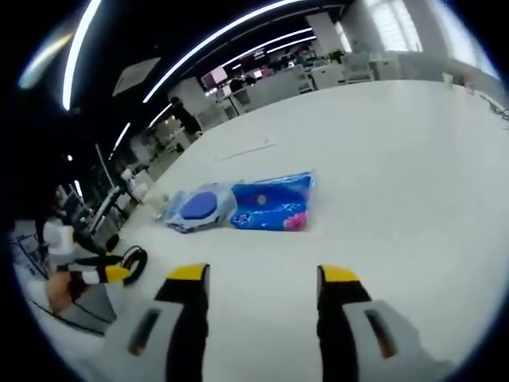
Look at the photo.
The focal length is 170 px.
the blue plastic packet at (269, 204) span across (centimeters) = 7.4
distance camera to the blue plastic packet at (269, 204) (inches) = 10.2
